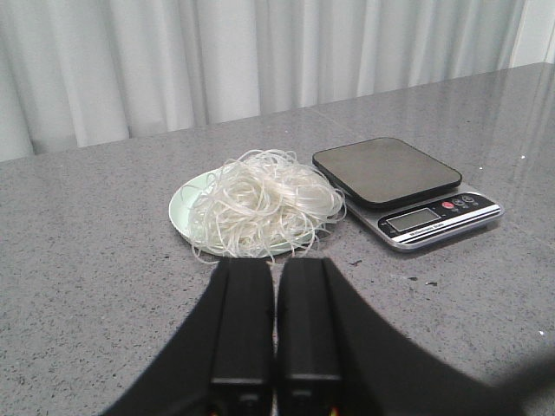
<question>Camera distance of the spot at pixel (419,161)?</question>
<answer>Estimated at 53.7 cm.</answer>
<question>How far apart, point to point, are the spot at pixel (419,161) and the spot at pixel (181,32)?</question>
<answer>Approximately 43.3 cm.</answer>
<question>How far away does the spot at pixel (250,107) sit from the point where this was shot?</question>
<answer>About 80.4 cm from the camera.</answer>
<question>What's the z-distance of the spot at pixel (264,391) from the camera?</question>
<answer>The camera is 7.3 cm from the spot at pixel (264,391).</answer>
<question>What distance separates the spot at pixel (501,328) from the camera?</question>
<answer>Approximately 34.7 cm.</answer>
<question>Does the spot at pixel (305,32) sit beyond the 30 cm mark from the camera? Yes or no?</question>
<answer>yes</answer>
